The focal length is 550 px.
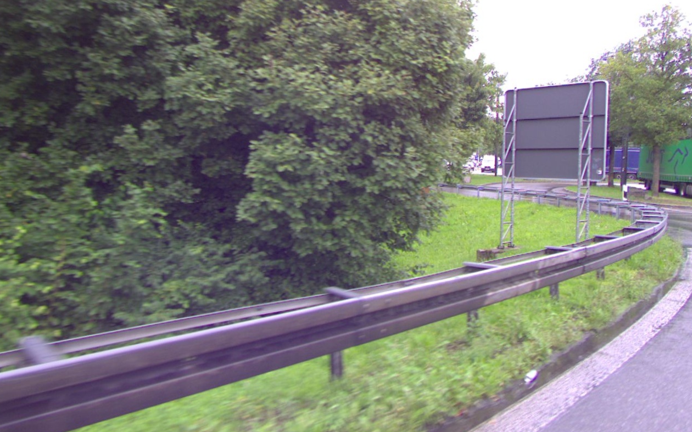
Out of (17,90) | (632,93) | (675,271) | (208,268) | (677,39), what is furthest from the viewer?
(632,93)

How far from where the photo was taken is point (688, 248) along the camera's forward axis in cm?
1294

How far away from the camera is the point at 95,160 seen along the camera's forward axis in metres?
7.20

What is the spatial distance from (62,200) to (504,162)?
416 inches

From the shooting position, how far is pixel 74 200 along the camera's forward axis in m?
7.26

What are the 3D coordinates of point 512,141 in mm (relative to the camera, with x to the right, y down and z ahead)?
(4263, -1874, 14650)

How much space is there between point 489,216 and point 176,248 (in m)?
21.2

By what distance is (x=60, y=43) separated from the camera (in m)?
6.55

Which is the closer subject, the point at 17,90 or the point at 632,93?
the point at 17,90

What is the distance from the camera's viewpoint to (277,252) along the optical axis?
8.79 meters

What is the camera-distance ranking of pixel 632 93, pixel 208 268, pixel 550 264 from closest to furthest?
pixel 550 264 → pixel 208 268 → pixel 632 93

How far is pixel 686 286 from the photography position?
8.39 meters

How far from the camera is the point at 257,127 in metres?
7.71

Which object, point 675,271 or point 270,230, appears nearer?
point 270,230

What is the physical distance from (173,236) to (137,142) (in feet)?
4.52

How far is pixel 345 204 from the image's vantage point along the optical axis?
735 centimetres

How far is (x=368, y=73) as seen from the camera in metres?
6.87

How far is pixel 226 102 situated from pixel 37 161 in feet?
10.4

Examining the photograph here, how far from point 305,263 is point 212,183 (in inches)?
80.6

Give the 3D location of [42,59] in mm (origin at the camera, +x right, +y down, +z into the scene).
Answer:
(-3953, -1962, 6625)

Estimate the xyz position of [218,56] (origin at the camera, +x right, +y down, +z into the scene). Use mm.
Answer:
(-1646, -1981, 6807)

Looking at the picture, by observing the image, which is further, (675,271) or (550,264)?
(675,271)

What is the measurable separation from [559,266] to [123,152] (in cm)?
575
